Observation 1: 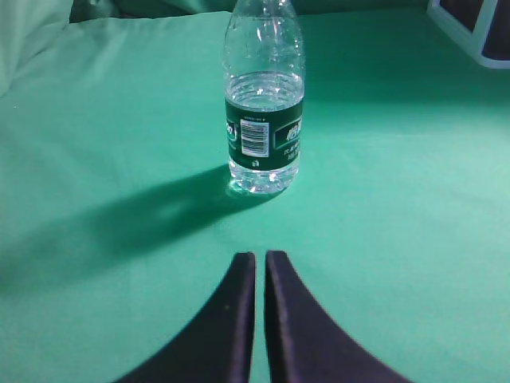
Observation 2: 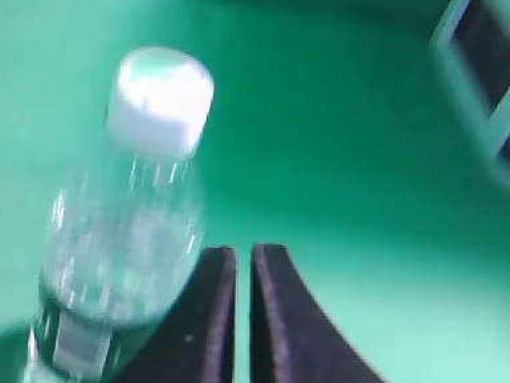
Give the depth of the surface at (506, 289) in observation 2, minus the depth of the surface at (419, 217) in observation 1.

138 mm

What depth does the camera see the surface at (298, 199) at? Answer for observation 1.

Around 329 mm

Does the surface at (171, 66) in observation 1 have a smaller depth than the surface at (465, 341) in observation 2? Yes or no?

No

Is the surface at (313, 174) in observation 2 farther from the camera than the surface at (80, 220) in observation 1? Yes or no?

Yes

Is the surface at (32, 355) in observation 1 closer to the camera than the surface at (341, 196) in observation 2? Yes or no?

Yes

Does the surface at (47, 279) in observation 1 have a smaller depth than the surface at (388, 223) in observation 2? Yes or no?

Yes

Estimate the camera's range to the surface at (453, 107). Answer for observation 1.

Around 435 mm

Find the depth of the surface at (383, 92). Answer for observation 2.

Around 597 mm

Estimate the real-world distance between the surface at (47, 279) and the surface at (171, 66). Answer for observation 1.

Around 341 mm

